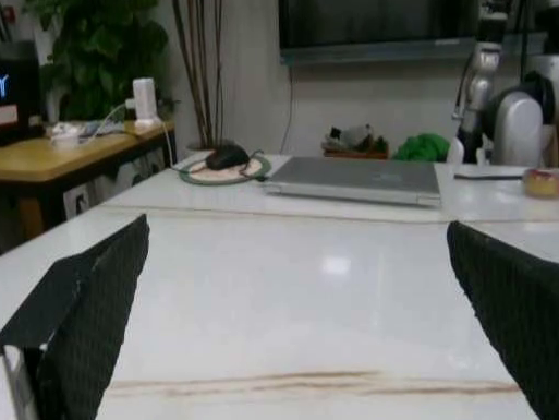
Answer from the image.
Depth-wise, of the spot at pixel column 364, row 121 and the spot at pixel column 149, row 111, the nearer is the spot at pixel column 149, row 111.
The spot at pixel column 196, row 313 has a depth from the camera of 0.4 m.
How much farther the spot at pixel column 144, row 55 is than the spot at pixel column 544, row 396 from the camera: 2.4 m.
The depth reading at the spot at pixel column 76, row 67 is 2.3 m.
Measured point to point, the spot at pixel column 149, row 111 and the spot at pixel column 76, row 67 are 1.1 m apart.
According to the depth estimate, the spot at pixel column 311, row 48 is 2.4 m from the camera.
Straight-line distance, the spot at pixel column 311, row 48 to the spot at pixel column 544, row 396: 2.4 m.
